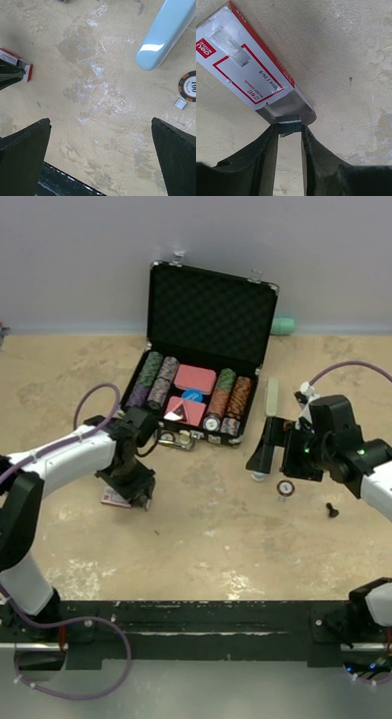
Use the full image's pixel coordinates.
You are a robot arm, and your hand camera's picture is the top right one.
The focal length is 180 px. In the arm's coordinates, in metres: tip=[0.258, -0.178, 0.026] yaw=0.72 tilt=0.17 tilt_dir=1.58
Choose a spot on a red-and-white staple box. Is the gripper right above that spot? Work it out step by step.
Red-and-white staple box: at (241, 66)
Where the gripper would land: (289, 128)
Offset right in the picture ≈ -0.029 m
Offset up in the picture ≈ 0.058 m
Picture right, in the arm's axes = (cos(yaw), sin(yaw)) = (cos(0.72), sin(0.72)) = (0.752, 0.659)
Picture up, in the arm's axes = (-sin(yaw), cos(yaw)) = (-0.659, 0.752)
Move = offset right × picture right + offset up × picture up = -0.029 × (0.752, 0.659) + 0.058 × (-0.659, 0.752) = (-0.060, 0.025) m
New position = tip + move = (0.258, -0.178) + (-0.060, 0.025) = (0.198, -0.153) m
Length of the move = √((-0.060)² + 0.025²) = 0.065 m
Lined up (within 0.02 m)? 0.065 ≥ 0.02, so no
